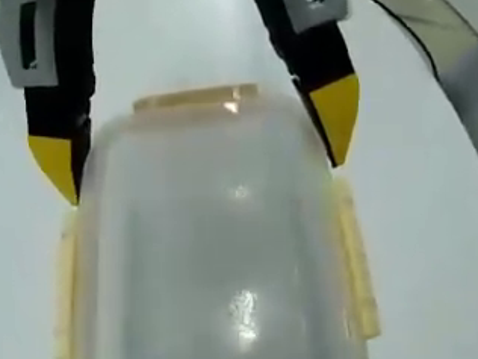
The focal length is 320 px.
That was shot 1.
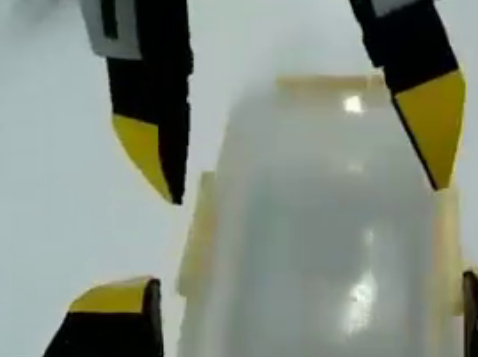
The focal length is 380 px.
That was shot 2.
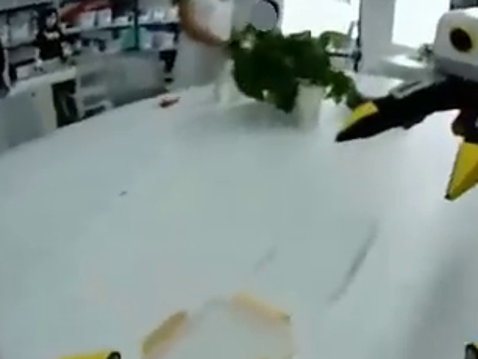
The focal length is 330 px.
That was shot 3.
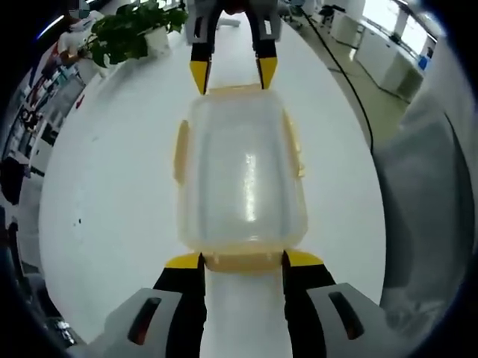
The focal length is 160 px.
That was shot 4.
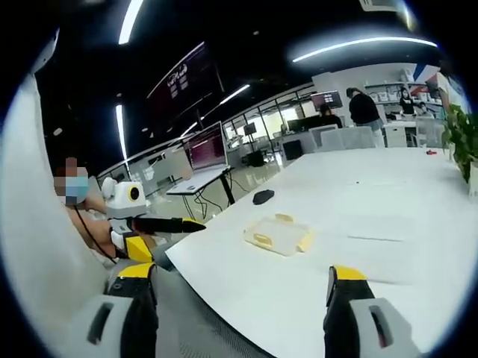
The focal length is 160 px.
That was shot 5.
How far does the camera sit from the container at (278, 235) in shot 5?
approximately 0.398 m

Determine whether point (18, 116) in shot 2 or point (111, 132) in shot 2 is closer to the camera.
point (111, 132) in shot 2

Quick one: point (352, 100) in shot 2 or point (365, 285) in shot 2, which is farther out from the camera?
point (352, 100) in shot 2

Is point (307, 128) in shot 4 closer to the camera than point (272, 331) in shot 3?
yes

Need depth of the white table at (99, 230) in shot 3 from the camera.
approximately 0.480 m

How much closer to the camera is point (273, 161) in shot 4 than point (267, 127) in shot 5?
4.708 m

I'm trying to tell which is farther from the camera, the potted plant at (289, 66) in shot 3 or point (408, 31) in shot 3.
point (408, 31) in shot 3

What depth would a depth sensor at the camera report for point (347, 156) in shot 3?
approximately 0.710 m

